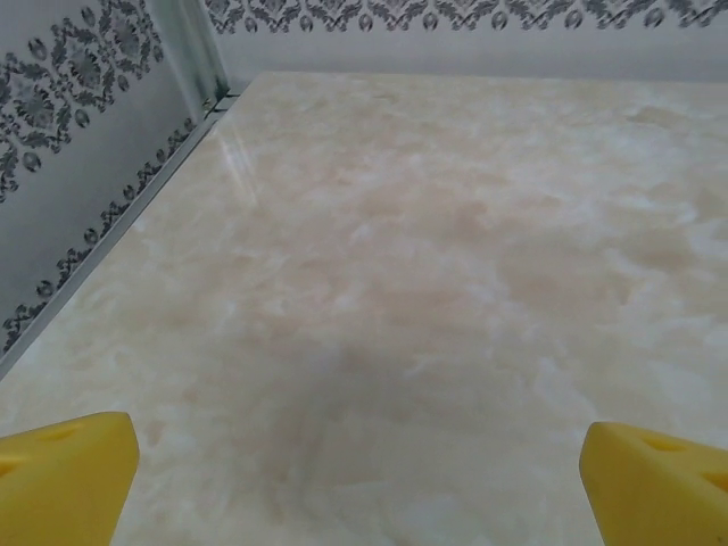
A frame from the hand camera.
> So which is further, the surface at (543, 150) or the surface at (704, 289)?
A) the surface at (543, 150)
B) the surface at (704, 289)
A)
> Is the surface at (448, 342) nearer to the point the photo was taken from than the surface at (311, 72)?
A) Yes
B) No
A)
> So how far is the surface at (311, 72) from the surface at (704, 289)?
A) 0.585 m
B) 0.391 m
C) 0.175 m
D) 0.262 m
B)
> What's the distance to the surface at (691, 361) from the camera position?
A) 0.373 m
B) 0.214 m
B)
> What is the distance between the camera and the surface at (365, 152)?
A) 0.355 m
B) 1.543 m
C) 0.740 m
A)
> How far away does the surface at (234, 264) sit from the point where this was shot?
A) 0.836 m
B) 0.495 m
C) 0.293 m
C)
> Roughly how far is the surface at (691, 361) from the surface at (234, 264) in the actual scene?
A) 0.122 m
B) 0.258 m
B)
